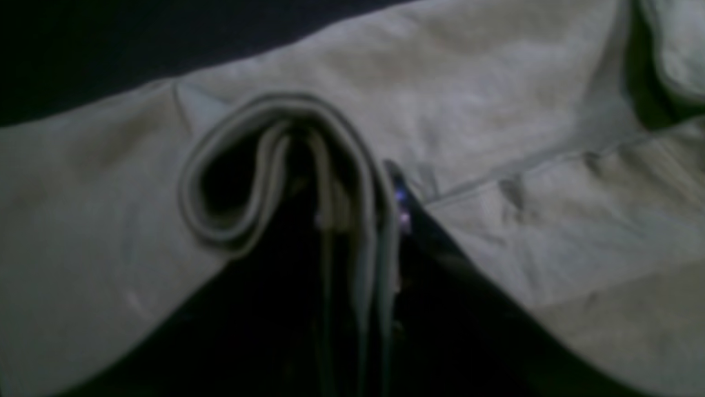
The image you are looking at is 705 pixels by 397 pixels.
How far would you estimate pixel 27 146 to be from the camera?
0.463 feet

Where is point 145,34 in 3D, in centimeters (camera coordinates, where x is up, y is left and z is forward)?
(6.1, 7.6, 13.9)

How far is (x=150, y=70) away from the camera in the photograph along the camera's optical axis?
0.457 ft

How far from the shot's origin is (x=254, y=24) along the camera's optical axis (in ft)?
0.45

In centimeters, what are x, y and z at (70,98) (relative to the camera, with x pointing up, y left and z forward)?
(3.8, 10.7, 14.2)

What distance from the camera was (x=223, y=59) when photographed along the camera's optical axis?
0.456 ft

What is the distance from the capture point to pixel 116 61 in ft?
0.46

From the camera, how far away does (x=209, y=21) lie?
0.454 feet

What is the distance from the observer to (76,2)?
5.42 inches

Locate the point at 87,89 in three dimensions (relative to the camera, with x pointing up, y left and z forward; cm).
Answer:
(4.1, 10.0, 14.1)

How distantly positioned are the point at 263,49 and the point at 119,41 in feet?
0.18

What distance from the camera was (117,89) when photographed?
14.0 cm

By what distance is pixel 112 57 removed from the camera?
0.458 ft
